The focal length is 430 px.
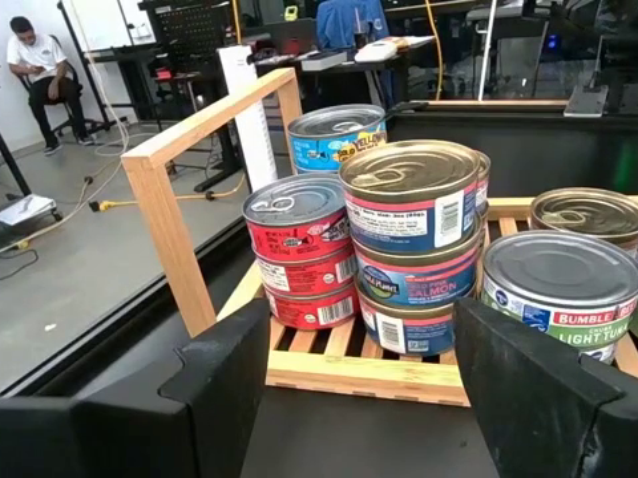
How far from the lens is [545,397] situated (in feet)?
0.22

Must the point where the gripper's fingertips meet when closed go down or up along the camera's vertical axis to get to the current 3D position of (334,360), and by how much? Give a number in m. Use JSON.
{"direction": "down", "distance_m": 0.059}

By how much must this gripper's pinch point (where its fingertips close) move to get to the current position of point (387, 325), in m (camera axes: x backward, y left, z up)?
(-0.171, -0.033, -0.037)

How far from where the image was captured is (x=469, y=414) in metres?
0.25

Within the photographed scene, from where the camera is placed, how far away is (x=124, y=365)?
0.34m

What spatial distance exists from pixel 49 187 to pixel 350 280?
3853mm

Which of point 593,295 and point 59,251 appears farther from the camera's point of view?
point 59,251

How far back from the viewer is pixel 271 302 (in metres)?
0.33

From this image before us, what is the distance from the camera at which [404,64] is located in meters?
2.08

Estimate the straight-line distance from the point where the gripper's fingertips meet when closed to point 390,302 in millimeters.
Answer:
164

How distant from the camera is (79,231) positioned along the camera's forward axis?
9.014 feet

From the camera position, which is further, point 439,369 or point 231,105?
point 231,105

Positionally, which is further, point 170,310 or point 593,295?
point 170,310

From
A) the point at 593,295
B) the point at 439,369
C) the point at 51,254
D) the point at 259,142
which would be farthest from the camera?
the point at 51,254

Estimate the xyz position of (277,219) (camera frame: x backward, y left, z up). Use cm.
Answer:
(-28.7, 2.8, 1.3)

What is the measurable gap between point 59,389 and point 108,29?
4382 mm

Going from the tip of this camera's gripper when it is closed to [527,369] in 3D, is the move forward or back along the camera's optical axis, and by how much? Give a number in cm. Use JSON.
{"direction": "back", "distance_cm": 3.7}

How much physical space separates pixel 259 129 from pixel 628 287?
2034 millimetres

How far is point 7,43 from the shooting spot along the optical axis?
376.8 centimetres

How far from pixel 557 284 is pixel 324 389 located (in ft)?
0.51

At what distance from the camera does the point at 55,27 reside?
4.00 metres

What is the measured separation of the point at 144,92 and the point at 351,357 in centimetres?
459.2

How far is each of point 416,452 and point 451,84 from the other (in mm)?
3008

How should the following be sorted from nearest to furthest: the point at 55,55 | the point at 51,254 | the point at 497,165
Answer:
1. the point at 497,165
2. the point at 51,254
3. the point at 55,55

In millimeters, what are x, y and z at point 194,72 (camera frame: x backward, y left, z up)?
(-2469, 710, 953)

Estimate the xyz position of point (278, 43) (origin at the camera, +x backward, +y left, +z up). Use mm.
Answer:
(-2627, 246, 1194)

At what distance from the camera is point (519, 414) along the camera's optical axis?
75mm
